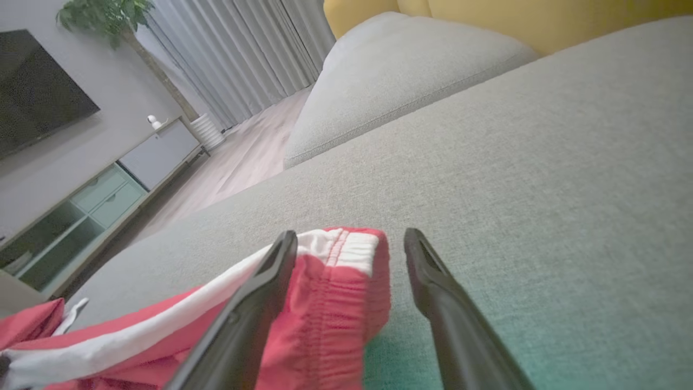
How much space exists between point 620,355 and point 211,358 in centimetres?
14.0

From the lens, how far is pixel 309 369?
0.087 m

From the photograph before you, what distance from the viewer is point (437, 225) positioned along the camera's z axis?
0.571 ft

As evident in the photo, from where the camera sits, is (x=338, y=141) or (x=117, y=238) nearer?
(x=338, y=141)

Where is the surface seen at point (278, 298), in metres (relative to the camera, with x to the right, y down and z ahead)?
(-0.022, 0.026, 0.085)

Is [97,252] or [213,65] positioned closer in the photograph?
[97,252]

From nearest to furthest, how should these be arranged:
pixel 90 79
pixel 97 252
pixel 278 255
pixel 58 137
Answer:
pixel 278 255
pixel 97 252
pixel 58 137
pixel 90 79

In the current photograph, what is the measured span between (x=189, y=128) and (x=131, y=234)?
4.229 feet

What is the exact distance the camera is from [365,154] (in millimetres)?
302

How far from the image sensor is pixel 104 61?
246.2cm

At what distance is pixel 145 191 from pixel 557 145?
8.637ft

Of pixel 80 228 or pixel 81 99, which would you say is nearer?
pixel 80 228

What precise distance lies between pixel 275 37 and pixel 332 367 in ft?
12.620

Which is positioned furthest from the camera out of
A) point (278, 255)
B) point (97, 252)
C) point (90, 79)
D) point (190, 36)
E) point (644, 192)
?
point (190, 36)

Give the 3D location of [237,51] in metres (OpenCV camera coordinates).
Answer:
(-1.355, -2.043, 3.245)

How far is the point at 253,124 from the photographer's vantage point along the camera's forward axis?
3159 mm

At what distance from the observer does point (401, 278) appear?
0.157m

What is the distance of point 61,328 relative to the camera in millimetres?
344

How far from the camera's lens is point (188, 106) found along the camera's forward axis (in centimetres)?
303.9

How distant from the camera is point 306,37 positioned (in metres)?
3.120

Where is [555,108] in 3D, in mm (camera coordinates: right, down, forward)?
(169, -88, 212)

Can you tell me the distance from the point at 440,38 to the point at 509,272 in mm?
682

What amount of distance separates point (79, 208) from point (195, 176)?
97.2 cm
